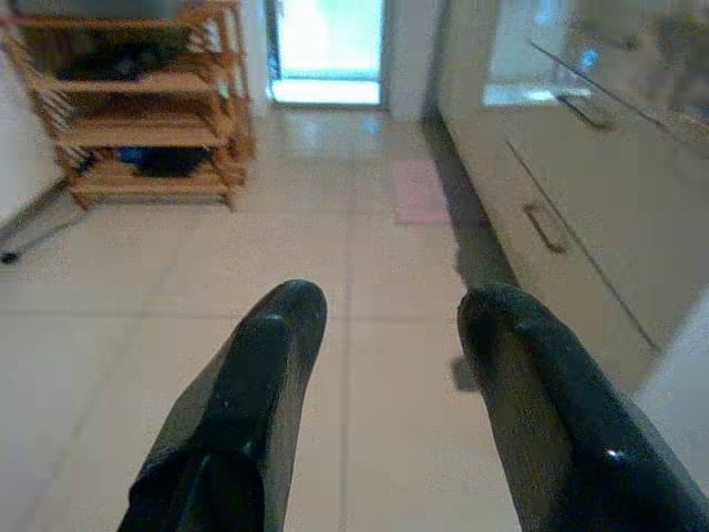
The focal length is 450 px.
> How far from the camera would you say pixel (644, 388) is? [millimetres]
673 mm.
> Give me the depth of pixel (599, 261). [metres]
0.769 m.
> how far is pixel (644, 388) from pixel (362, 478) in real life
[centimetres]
49.5 cm.
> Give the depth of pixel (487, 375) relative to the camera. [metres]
0.090 m.
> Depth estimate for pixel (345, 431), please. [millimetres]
897 mm.
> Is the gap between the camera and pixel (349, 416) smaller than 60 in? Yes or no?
Yes.
